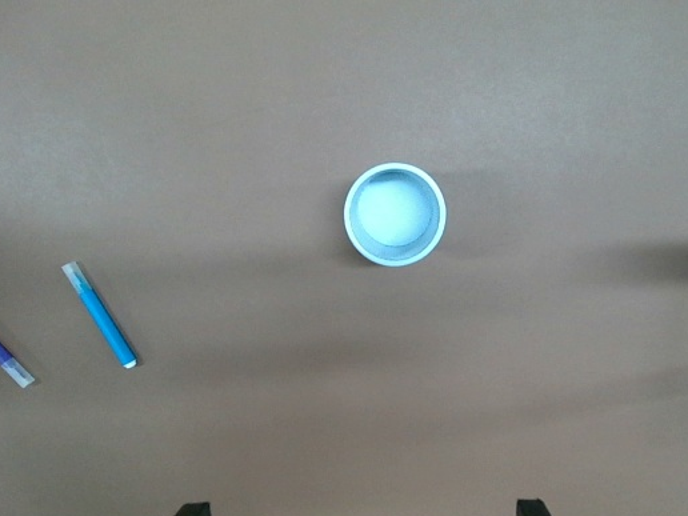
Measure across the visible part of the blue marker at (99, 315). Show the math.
Physical size ≈ 13.2 cm
Opposite edges: (68, 264), (132, 367)
Size in the image = √((132 - 68)² + (367 - 264)²) = 121 px
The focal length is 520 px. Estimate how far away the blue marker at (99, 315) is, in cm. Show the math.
Distance = focal length · physical size / size in the image = 520 · 13.2 / 121 = 56.7 cm
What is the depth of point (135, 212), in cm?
55.1
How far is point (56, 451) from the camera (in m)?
0.635
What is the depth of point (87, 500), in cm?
65.4
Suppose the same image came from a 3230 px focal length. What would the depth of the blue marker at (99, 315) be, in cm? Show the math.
Distance = focal length · physical size / size in the image = 3230 · 13.2 / 121 = 352.4 cm
